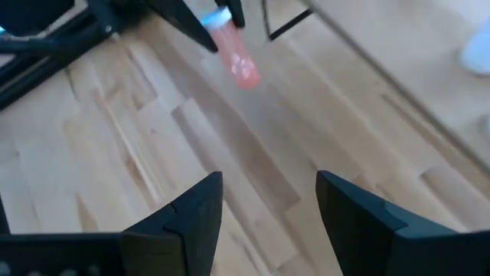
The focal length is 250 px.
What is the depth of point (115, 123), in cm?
41.3
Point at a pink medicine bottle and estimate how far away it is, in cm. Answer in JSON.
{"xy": [217, 22], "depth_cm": 19.5}
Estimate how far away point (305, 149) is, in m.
0.350
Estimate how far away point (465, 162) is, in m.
0.315
